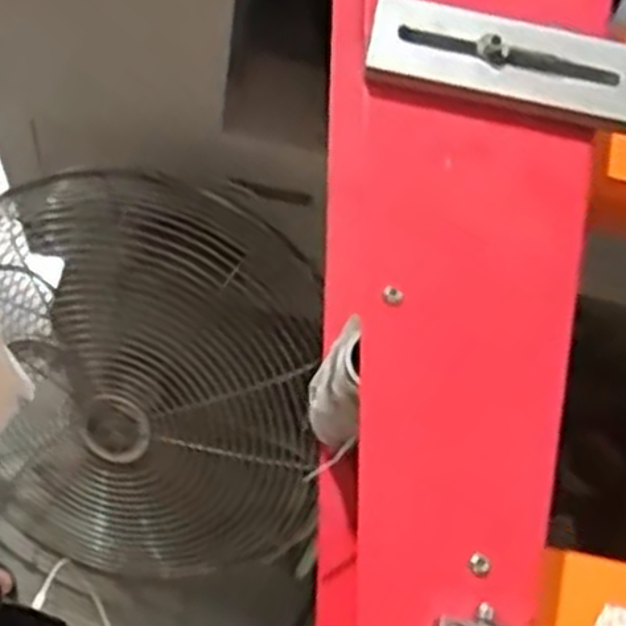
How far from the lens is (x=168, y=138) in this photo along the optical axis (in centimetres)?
96.1

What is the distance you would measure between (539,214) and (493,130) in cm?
5.1

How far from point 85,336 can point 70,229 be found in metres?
0.112

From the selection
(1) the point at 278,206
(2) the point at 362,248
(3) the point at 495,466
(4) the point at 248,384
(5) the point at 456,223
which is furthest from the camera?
(1) the point at 278,206

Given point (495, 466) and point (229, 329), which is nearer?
point (495, 466)

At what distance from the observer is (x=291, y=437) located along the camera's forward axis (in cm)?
96.4

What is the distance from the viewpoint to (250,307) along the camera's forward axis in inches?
37.45

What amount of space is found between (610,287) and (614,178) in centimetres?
55.5

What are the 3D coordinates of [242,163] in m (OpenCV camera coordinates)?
(-0.073, -0.148, 0.986)

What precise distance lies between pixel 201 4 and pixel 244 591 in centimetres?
79.1

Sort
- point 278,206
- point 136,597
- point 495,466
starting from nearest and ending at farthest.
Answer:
point 495,466 < point 278,206 < point 136,597

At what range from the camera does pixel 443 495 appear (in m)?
0.443

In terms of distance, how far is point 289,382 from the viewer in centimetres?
94.2

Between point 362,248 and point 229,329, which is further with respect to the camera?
point 229,329

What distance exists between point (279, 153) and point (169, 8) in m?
0.202

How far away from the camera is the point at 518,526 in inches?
17.05

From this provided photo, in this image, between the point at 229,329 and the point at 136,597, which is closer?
the point at 229,329

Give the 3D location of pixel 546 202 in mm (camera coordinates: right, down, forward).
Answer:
(112, -52, 494)

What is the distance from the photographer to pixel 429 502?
442 mm

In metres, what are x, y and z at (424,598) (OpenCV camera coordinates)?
(0.049, 0.126, 0.421)

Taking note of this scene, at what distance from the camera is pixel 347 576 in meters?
0.521

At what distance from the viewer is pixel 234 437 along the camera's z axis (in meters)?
0.972

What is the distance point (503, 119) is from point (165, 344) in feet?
1.748
